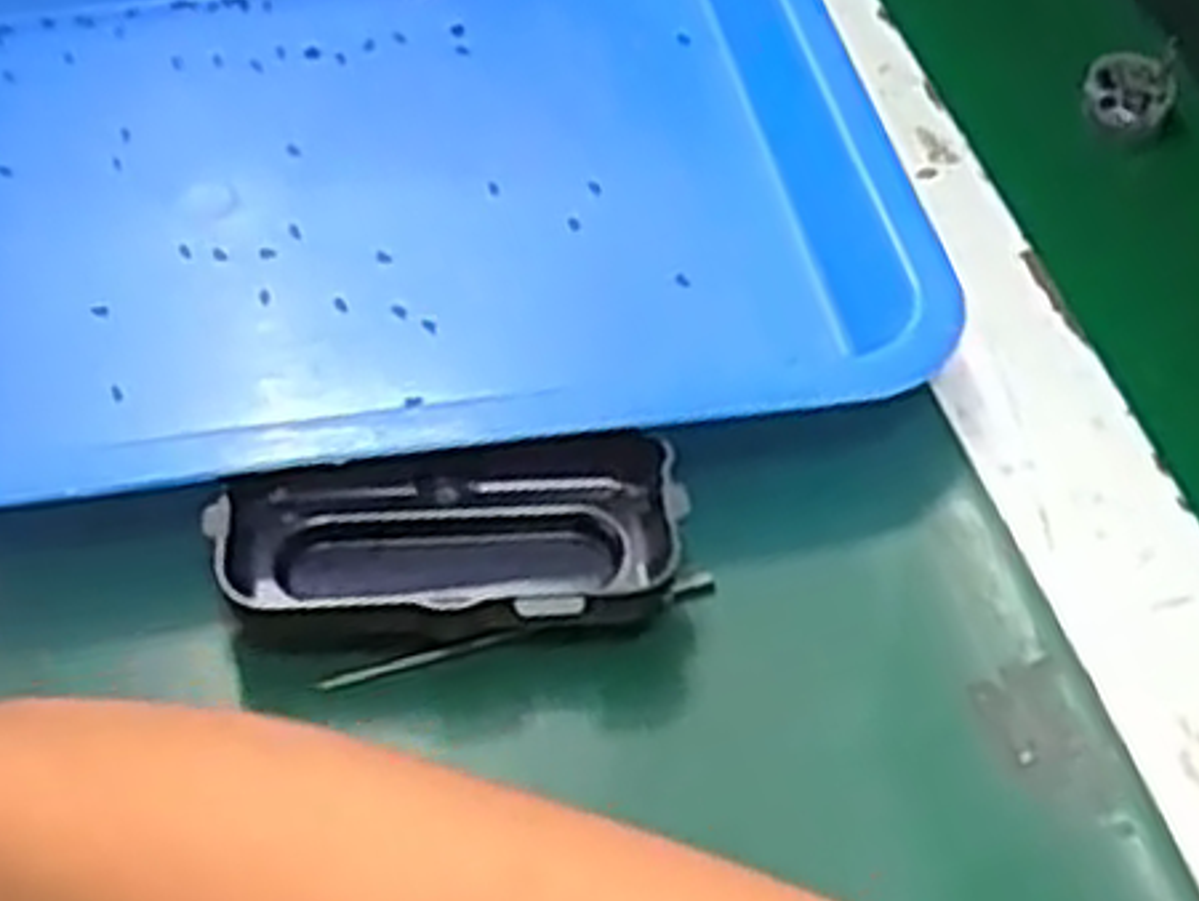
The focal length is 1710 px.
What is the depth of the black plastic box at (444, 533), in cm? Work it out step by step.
Endpoints: (203, 533), (688, 511)
Real size: about 11.8 cm
Apparent size = sqrt((688 - 203)^2 + (533 - 511)^2) = 485 px
Depth = focal length * real size / apparent size = 1710 * 11.8 / 485 = 41.6 cm
